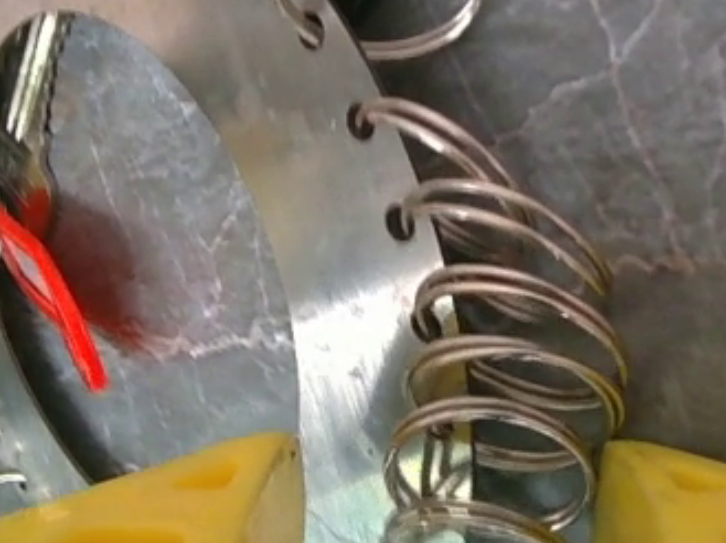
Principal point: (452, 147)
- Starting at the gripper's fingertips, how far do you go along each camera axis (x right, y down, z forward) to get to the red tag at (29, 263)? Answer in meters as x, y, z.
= (-0.071, -0.016, 0.050)
